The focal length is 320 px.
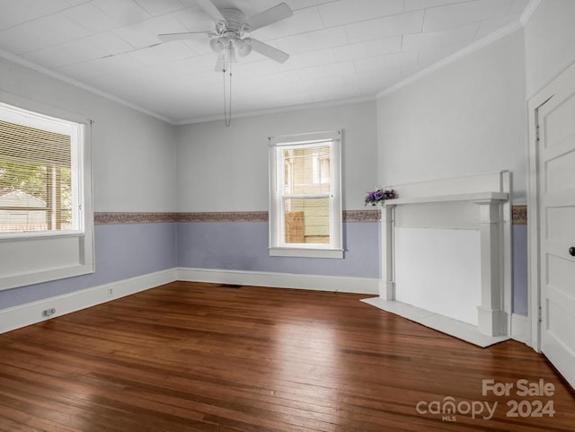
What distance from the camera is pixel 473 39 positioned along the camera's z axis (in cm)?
304

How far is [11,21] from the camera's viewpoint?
8.79 ft

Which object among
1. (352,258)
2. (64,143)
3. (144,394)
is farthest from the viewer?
(352,258)

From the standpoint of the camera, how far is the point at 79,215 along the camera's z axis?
4.00m

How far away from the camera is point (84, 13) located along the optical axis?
2590 mm

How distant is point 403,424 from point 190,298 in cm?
335

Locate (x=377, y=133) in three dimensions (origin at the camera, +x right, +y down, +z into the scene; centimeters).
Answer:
(126, -116, 449)

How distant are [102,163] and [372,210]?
373 centimetres

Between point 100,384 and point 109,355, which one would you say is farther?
point 109,355

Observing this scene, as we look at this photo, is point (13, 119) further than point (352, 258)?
No

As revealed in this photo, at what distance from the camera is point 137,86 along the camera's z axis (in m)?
4.10

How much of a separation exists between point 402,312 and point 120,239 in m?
3.85

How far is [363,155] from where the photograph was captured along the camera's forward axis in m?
4.60

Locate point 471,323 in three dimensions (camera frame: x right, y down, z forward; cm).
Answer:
(180, 106, 315)

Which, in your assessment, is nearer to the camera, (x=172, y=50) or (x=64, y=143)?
(x=172, y=50)

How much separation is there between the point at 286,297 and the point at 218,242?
65.4 inches

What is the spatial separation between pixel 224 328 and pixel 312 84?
3113mm

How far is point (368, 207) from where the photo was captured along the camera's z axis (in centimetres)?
461

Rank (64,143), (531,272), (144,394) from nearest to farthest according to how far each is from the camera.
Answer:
(144,394), (531,272), (64,143)

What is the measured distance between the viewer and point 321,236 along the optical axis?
4934mm

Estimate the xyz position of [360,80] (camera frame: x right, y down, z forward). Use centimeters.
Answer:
(91, -169, 399)

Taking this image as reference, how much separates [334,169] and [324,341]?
2.65 m

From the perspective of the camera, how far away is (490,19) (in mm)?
2729
